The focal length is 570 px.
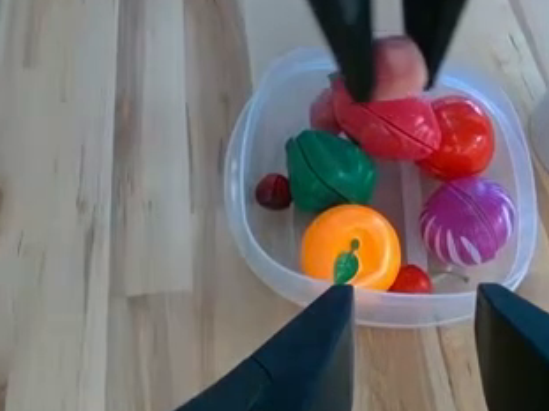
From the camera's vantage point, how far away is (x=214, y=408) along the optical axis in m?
0.06

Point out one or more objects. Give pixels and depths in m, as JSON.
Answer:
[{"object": "tupperware", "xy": [256, 171], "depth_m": 0.356}]

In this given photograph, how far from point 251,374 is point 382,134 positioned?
0.26m

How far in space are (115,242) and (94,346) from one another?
0.194 feet

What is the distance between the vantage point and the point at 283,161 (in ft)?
1.18

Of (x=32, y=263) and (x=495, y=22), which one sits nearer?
(x=32, y=263)

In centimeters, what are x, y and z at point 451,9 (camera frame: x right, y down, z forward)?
(6.2, -6.8, 19.4)

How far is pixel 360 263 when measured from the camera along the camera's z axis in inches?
11.06

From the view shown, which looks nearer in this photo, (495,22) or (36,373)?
(36,373)

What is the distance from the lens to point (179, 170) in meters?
0.36

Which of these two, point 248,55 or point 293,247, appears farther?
point 248,55

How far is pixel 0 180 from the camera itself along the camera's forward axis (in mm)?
355

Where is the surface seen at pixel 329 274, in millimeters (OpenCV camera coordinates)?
(28, 34, 283)

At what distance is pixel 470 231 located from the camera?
301 millimetres

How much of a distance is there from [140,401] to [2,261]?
108 mm

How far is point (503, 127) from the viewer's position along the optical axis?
35.5 centimetres

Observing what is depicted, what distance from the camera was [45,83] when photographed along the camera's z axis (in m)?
0.39

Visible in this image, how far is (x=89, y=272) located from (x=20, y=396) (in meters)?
0.07
